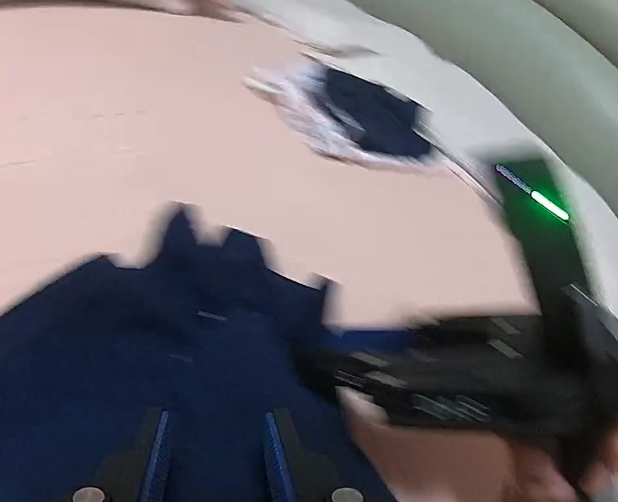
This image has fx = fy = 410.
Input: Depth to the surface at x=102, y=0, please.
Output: About 58.5 centimeters
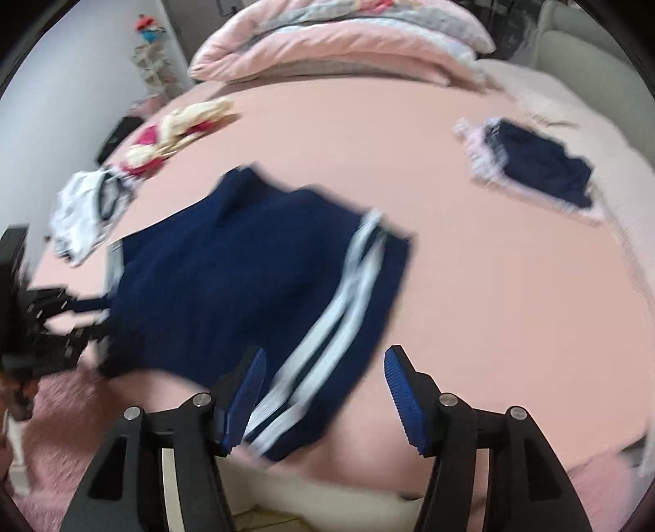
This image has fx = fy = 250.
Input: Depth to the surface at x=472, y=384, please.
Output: About 15.3 centimeters
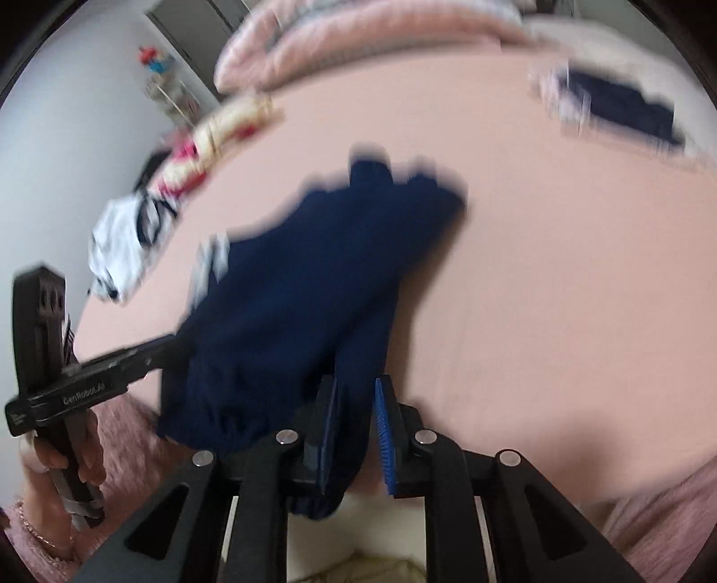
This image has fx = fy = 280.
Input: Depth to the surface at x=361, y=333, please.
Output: About 13.6 centimeters
